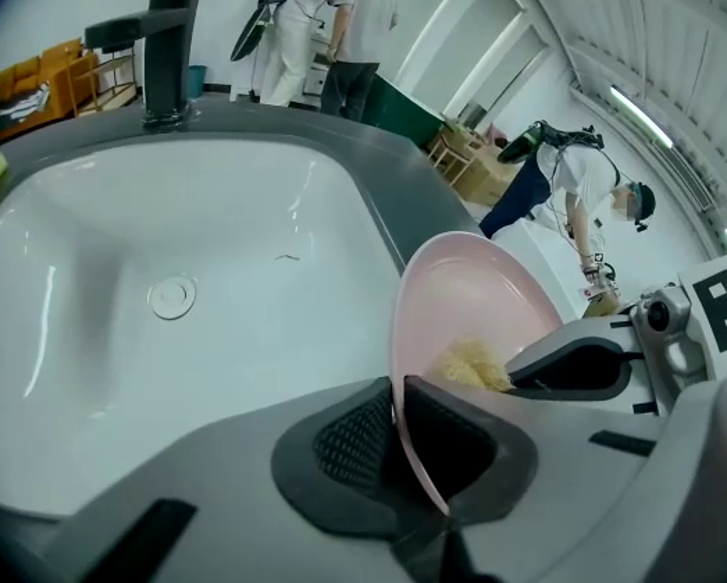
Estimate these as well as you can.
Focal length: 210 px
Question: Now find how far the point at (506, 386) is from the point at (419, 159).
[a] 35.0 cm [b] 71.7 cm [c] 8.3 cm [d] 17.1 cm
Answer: a

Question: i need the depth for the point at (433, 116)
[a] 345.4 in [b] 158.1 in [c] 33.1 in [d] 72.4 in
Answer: d

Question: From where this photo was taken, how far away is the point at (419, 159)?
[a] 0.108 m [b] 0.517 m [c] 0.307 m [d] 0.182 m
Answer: c

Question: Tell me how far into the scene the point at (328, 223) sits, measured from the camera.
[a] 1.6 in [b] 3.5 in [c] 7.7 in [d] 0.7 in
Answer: c

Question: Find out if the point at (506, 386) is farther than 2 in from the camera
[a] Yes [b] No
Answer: a

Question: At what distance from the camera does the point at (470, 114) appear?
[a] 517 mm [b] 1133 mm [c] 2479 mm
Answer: c

